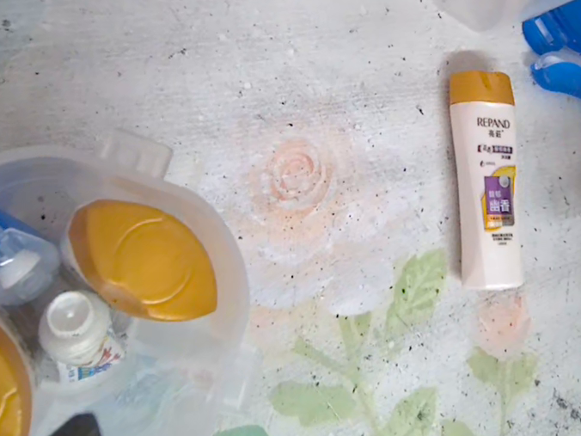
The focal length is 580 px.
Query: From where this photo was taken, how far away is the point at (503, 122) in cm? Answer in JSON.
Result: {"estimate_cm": 32.2}
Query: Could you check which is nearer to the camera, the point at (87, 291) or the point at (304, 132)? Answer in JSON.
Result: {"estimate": "point at (87, 291)"}
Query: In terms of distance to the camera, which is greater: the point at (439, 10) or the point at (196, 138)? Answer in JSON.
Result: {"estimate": "point at (439, 10)"}
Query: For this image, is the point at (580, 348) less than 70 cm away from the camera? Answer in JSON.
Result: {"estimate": true}
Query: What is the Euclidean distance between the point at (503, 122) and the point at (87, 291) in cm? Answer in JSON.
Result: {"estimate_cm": 24.1}
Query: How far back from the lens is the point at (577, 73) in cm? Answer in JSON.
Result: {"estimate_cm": 35.6}
